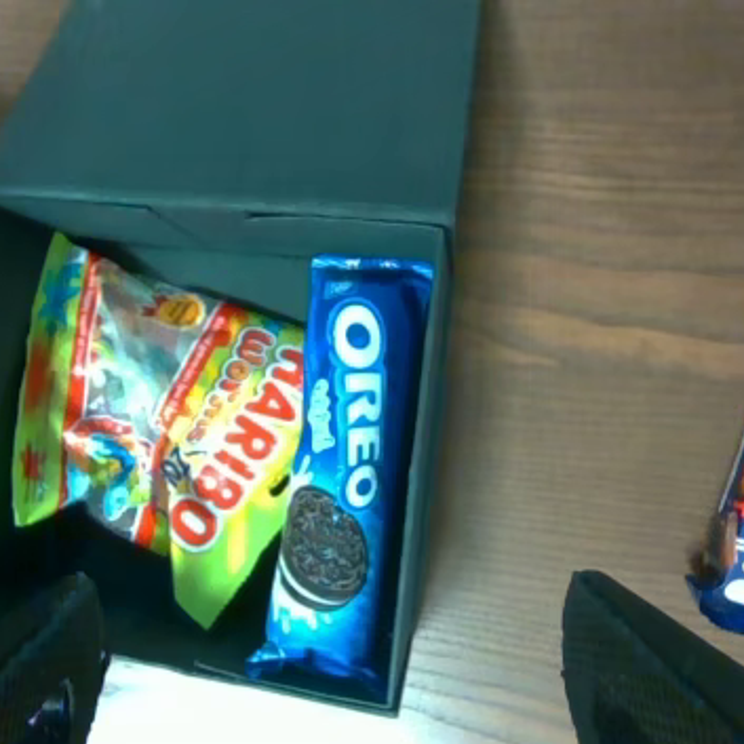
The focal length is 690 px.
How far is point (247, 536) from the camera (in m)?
0.299
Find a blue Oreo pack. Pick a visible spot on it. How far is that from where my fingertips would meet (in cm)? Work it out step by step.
Where the fingertips would meet: pixel (321, 627), depth ≈ 9.5 cm
Blue Oreo pack: pixel (367, 291), depth ≈ 29.1 cm
Forward = object depth - fingertip depth = 29.1 - 9.5 = 19.6 cm
Right of the fingertips ≈ 1.9 cm
Down from the fingertips ≈ -7.1 cm
Distance = √(forward² + right² + down²) = √(19.6² + 1.9² + (-7.1)²) = 20.9 cm
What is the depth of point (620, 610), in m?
0.076
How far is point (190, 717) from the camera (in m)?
0.346
